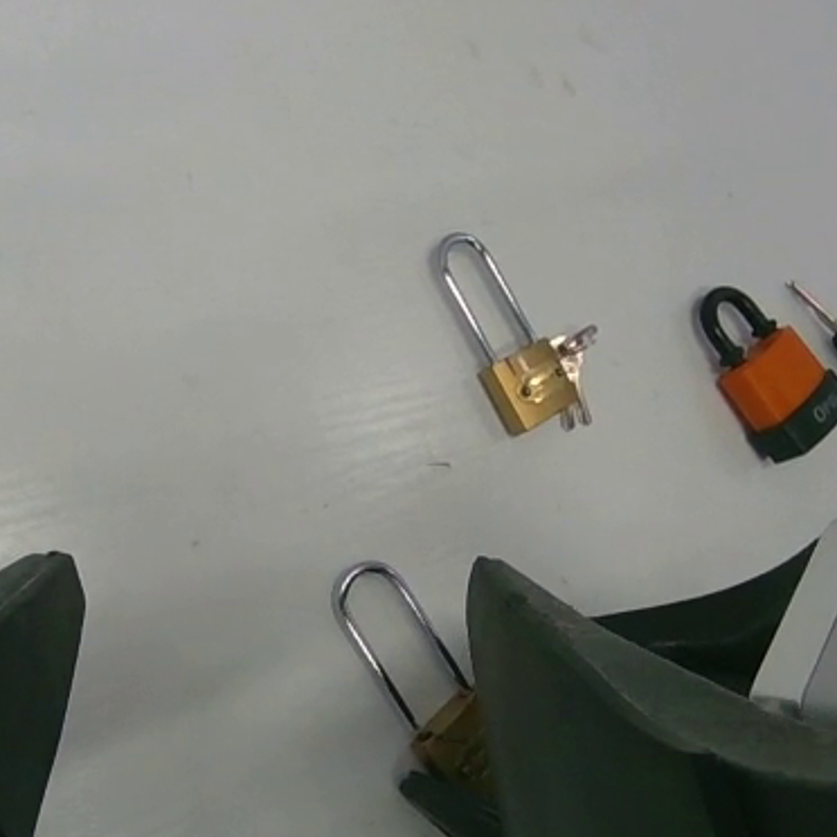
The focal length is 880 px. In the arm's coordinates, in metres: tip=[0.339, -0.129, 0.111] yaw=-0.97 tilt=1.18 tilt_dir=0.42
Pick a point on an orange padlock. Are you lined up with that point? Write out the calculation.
Orange padlock: pixel (777, 388)
Spot straight below the gripper: (124, 618)
Offset right in the image ≈ 0.252 m
Offset up in the image ≈ 0.101 m
Image right, in the arm's axes = (cos(yaw), sin(yaw)) = (cos(-0.97), sin(-0.97)) = (0.565, -0.825)
Image up, in the arm's axes = (-sin(yaw), cos(yaw)) = (0.825, 0.565)
Move = offset right · image right + offset up · image up = 0.252 · (0.565, -0.825) + 0.101 · (0.825, 0.565) = (0.226, -0.151) m
New position = tip + move = (0.339, -0.129) + (0.226, -0.151) = (0.565, -0.280) m
Length of the move = √(0.226² + (-0.151)²) = 0.272 m
Lined up (within 0.02 m)? 0.272 ≥ 0.02, so no
